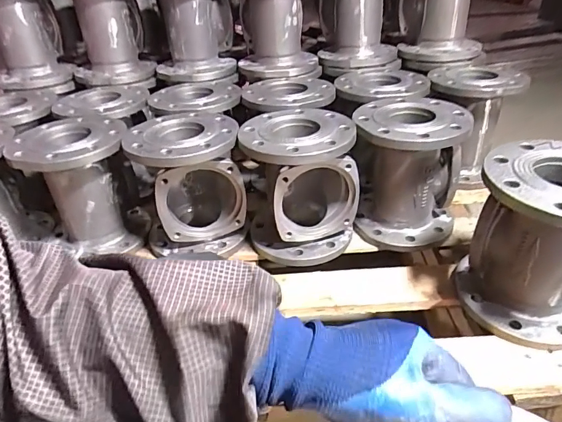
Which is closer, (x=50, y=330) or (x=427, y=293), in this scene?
(x=50, y=330)

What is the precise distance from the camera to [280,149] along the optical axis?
635mm

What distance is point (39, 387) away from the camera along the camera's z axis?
233mm

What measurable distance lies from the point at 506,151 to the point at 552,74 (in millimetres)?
1457

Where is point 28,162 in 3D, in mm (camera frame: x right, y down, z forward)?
(-394, -75, 646)

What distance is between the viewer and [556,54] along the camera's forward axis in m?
1.76

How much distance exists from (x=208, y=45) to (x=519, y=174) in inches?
28.90

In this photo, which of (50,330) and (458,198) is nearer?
(50,330)

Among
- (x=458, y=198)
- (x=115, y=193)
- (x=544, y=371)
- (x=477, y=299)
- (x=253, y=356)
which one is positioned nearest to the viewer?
(x=253, y=356)

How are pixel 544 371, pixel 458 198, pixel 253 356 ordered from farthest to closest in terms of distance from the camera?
1. pixel 458 198
2. pixel 544 371
3. pixel 253 356

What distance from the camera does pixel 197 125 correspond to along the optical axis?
73.9 centimetres

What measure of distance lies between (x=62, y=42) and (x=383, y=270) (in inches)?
39.06

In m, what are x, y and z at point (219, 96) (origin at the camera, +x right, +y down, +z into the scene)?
(-0.129, -0.239, 0.862)

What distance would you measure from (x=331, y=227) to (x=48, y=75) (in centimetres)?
75.2

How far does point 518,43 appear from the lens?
1876mm

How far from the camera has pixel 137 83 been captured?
96.1 centimetres

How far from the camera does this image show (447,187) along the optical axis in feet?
2.43

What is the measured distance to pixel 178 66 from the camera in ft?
3.18

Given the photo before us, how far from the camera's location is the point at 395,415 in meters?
0.22

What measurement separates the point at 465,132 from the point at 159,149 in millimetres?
480

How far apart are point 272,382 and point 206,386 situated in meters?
0.04

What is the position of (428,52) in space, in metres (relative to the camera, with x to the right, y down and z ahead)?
(0.329, -0.354, 0.925)

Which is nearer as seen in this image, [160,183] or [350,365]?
[350,365]
